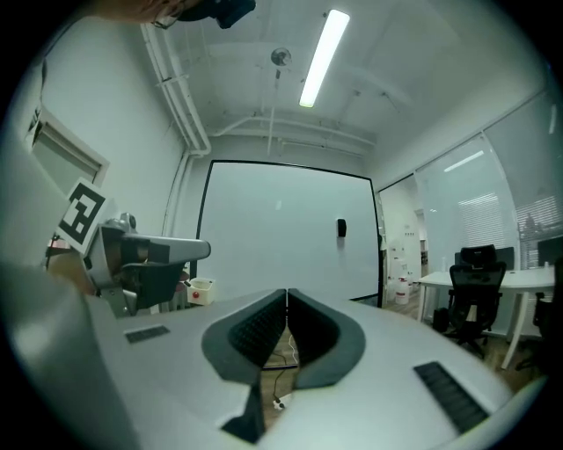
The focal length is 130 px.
eraser position in the image: (342, 229)
